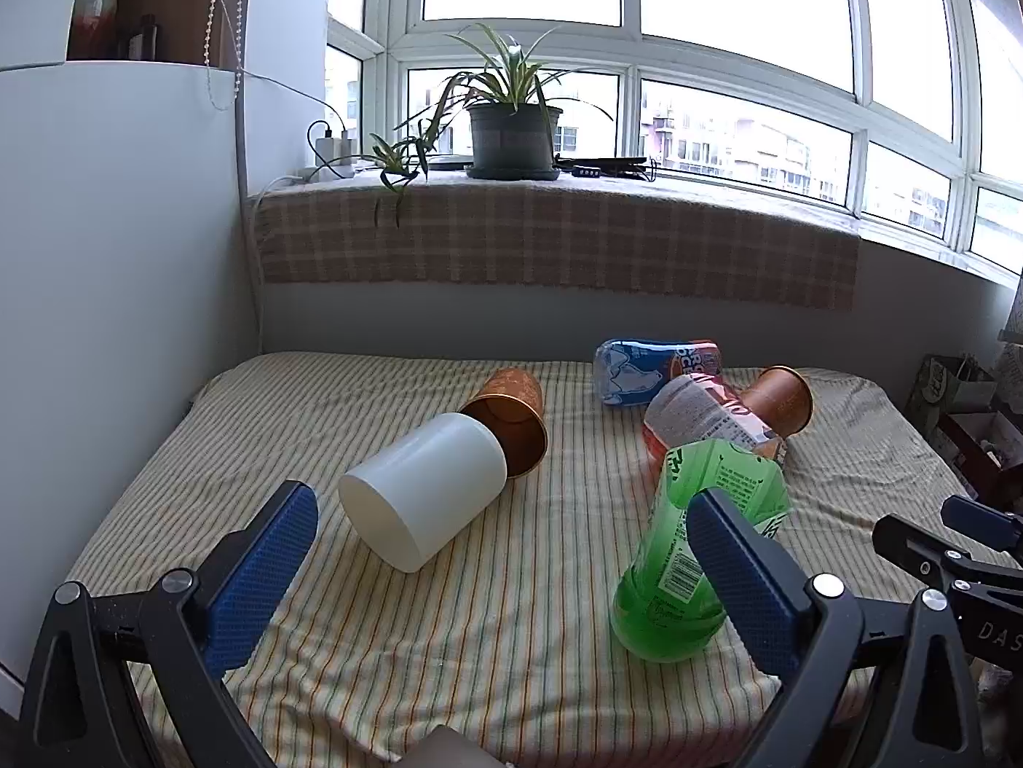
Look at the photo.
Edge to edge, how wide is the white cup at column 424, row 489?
About 6.6cm
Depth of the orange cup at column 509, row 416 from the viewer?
About 33.6cm
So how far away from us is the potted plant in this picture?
About 58.0cm
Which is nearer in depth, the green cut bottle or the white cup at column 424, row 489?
The green cut bottle
